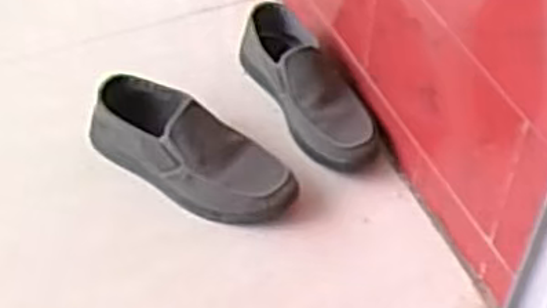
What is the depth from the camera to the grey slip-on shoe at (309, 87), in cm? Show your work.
Edge pixels: (250, 10), (363, 168)
Physical span across the line of sight ≈ 25.6 cm
Apparent span = √((363 − 250)² + (168 − 10)²) = 194 px
Focal length ≈ 920 px
Distance = focal length × physical span / apparent span = 920 × 25.6 / 194 = 121.4 cm
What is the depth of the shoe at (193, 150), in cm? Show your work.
Edge pixels: (97, 90), (285, 212)
Physical span across the line of sight ≈ 27.4 cm
Apparent span = √((285 − 97)² + (212 − 90)²) = 224 px
Distance = focal length × physical span / apparent span = 920 × 27.4 / 224 = 112.5 cm
